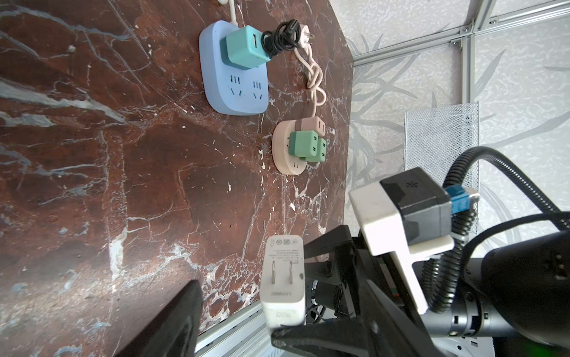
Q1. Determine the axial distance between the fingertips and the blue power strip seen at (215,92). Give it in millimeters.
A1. 195 millimeters.

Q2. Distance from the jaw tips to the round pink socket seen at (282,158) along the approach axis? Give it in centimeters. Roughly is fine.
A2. Something like 28 centimeters.

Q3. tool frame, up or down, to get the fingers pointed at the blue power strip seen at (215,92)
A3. To aim directly at the blue power strip seen at (215,92), the end effector must shift, in its own frame, up.

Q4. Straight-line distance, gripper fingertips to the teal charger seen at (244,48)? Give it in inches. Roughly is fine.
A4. The teal charger seen at (244,48) is 9 inches away.

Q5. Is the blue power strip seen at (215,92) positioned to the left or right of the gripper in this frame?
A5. Left, judging by the image.

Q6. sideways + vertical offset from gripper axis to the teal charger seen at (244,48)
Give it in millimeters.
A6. The in-plane displacement from the gripper axis to the teal charger seen at (244,48) amounts to 39 millimeters to the left and 107 millimeters up.

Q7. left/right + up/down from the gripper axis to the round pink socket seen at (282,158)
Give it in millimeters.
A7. The alignment correction needed for the round pink socket seen at (282,158) in the gripper frame is 2 millimeters to the right and 46 millimeters down.

